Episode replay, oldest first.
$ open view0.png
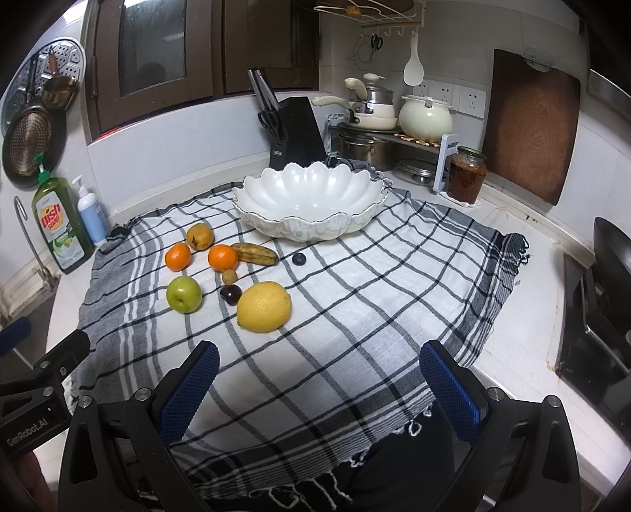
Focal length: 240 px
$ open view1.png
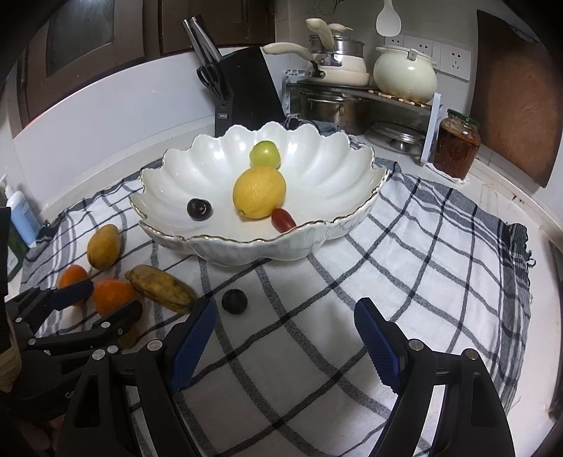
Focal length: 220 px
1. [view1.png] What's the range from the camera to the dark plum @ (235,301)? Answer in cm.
16.5
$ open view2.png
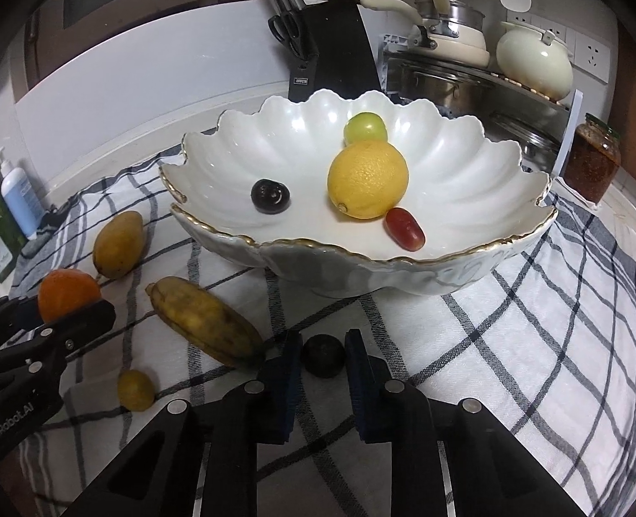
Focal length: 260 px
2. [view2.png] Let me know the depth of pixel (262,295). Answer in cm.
15.3
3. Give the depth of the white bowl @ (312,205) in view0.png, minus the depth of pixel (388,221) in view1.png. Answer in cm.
25.4
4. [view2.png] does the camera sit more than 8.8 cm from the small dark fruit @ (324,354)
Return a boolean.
True
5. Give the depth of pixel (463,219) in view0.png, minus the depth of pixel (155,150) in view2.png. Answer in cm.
10.6
